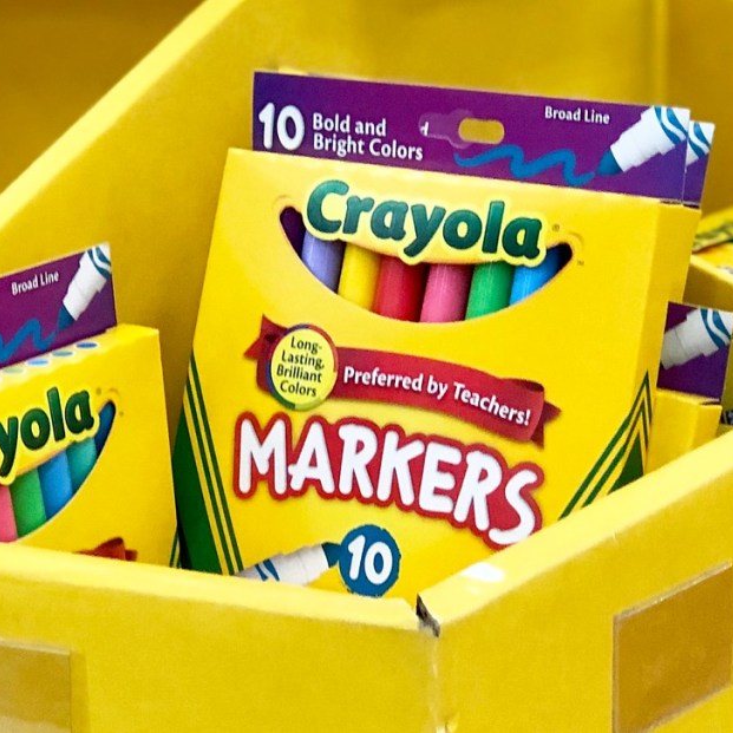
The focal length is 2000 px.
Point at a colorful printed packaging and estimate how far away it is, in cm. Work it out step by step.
Pixel: (406, 394)
Endpoints: (178, 489), (693, 221)
Size in pixels = sqrt((693 - 178)^2 + (489 - 221)^2) = 581 px
True size: about 17.7 cm
Depth = focal length * true size / size in pixels = 2000 * 17.7 / 581 = 60.9 cm
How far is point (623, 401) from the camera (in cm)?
58.7
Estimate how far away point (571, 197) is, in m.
0.600
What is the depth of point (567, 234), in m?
0.599
